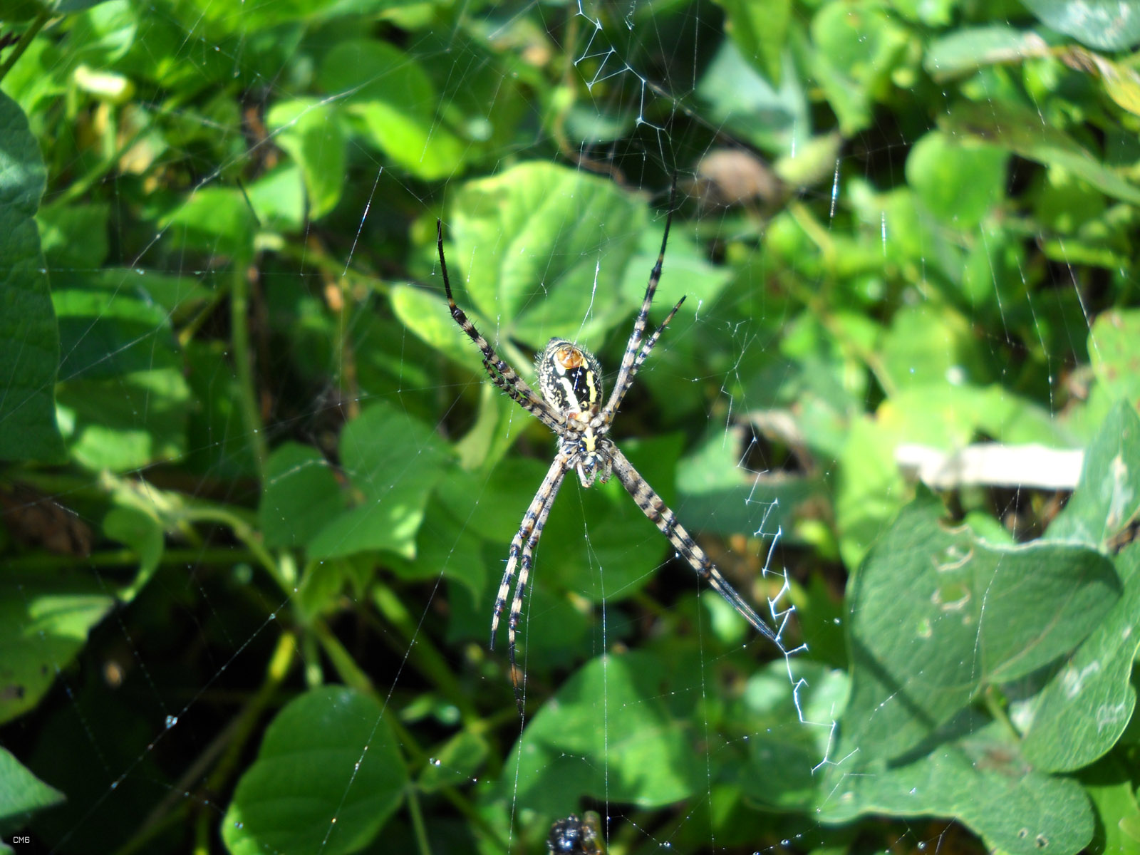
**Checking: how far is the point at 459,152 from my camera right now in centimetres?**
Roughly 15.0 cm.

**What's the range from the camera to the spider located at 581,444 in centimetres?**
Roughly 15.3 cm.

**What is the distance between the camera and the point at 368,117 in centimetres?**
Roughly 14.2 cm.

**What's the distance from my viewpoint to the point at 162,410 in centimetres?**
Roughly 13.5 cm.

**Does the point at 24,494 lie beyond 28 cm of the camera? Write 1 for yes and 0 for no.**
0

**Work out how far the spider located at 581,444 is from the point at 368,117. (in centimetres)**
Roughly 6.1 cm.

